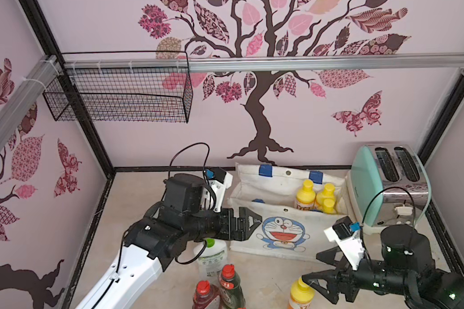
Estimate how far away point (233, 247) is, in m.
1.01
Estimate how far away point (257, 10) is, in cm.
85.7
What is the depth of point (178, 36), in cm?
90.5
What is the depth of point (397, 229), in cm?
54.4
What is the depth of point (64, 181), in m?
0.99
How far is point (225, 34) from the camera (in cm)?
90.7
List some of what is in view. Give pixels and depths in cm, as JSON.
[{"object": "dark green soap bottle", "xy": [231, 291], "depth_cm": 78.2}, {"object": "dark red soap bottle", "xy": [207, 304], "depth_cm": 77.3}, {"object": "black wire basket", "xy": [145, 95], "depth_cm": 81.5}]
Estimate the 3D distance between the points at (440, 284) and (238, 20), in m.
0.79
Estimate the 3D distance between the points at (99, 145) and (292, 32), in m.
0.75
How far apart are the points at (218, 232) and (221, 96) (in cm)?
57.5
